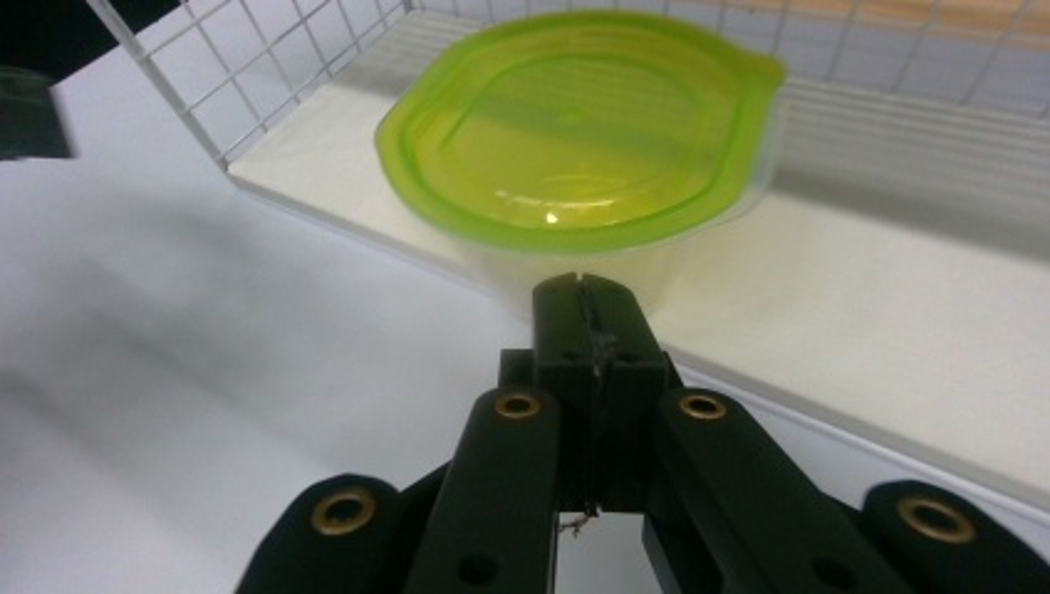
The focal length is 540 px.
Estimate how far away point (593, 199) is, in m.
0.118
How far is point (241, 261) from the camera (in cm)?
24.1
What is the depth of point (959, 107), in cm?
21.7
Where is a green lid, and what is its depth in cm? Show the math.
Position in the image: (570, 137)
Edges: (380, 131), (761, 131)
Size in pixels = 761 - 380 = 381 px
Physical size: about 9.7 cm
Depth = focal length * physical size / size in pixels = 540 * 9.7 / 381 = 13.7 cm
